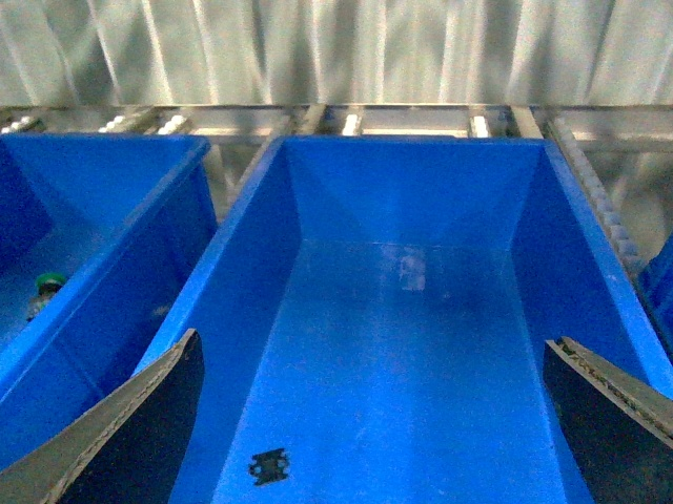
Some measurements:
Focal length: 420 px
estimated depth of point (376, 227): 64.6cm
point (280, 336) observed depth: 52.5cm
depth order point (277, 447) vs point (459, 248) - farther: Point (459, 248)
